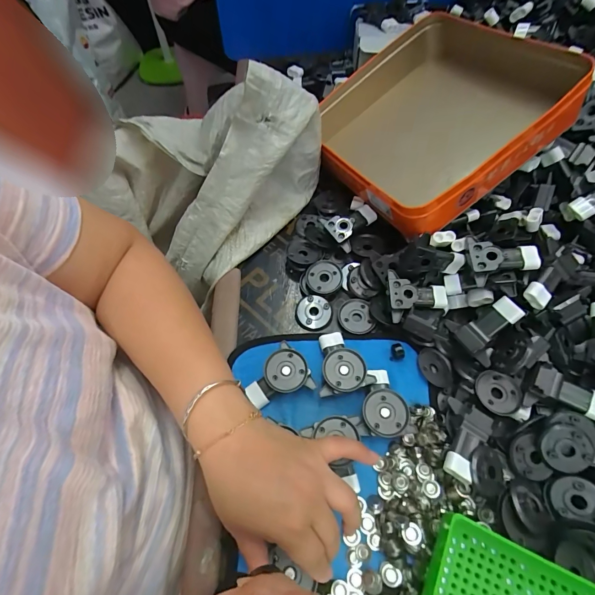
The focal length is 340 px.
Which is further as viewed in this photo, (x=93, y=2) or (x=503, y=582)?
(x=93, y=2)

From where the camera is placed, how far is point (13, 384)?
19.5 cm

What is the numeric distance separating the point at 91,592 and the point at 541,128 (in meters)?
0.529

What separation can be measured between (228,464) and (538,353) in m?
0.296

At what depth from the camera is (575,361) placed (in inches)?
13.32

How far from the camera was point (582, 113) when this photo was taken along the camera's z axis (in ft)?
1.315

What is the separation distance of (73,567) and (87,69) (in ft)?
5.970

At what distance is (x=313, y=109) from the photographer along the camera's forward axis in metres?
0.381

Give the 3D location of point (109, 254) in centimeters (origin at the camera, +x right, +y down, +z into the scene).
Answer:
(-16.4, -3.8, 29.9)

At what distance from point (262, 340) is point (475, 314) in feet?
0.784

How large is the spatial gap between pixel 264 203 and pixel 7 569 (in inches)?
15.65

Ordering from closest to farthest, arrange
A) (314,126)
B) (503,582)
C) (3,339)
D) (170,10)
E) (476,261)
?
(3,339) → (503,582) → (476,261) → (314,126) → (170,10)

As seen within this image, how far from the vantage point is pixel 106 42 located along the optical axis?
1.488 m

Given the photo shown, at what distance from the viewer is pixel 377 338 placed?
15.01 inches

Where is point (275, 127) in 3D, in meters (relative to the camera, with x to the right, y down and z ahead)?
(-0.024, -0.185, 0.372)

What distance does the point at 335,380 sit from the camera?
33.5 centimetres

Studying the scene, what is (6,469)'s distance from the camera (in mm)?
185

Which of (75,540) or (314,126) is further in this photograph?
(314,126)

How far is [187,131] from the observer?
628 mm

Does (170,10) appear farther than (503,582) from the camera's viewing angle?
Yes

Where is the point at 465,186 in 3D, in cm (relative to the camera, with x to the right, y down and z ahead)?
(17.0, -11.3, 34.8)

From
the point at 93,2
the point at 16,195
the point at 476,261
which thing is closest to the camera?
the point at 16,195

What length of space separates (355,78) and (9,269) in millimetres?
468
